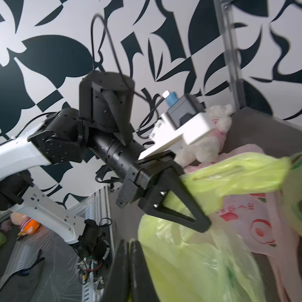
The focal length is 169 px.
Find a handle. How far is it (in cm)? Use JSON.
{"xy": [242, 175], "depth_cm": 14.8}
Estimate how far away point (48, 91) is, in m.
0.606
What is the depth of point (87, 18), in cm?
53.6
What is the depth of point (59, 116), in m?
0.270
